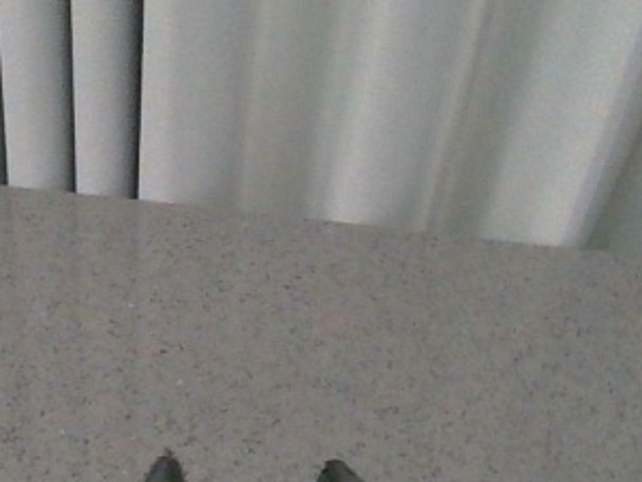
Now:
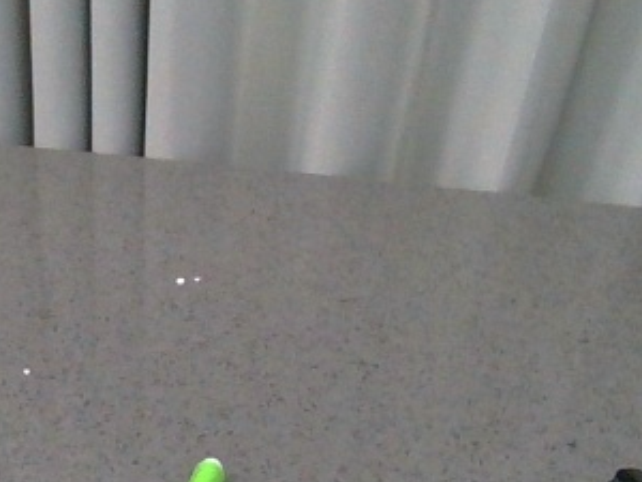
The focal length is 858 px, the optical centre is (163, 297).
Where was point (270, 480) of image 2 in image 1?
out of view
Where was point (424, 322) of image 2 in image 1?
[485, 443]
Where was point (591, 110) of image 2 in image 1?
out of view
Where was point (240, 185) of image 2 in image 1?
[252, 237]
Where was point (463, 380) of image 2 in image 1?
out of view
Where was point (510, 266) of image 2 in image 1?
[583, 354]
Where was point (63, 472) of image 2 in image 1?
out of view
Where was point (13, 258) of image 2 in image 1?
out of view
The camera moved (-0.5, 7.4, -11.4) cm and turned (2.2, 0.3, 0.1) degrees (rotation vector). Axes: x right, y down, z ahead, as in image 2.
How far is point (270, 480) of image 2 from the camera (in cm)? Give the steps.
Match in image 1: out of view, so can't triangulate
Depth by eye ≈ 42.0 cm
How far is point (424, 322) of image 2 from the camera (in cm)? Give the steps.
Match in image 1: (485, 443)
Lens distortion: small
Corrected for the turn = (485, 443) rotated by (-2.2, -0.3, -0.1) degrees = (482, 476)
Shift in y = 476 - 322 = 154 px
Pixels from centre = 476 - 297 = 179 px
Depth = (focal length · move down - pixels from centre · move ahead) / shift = (858 · 7.4 - 179 · (-11.4)) / 154 = (6349.2 - (-2040.6)) / 154 = 8389.8 / 154 = 54.5 cm
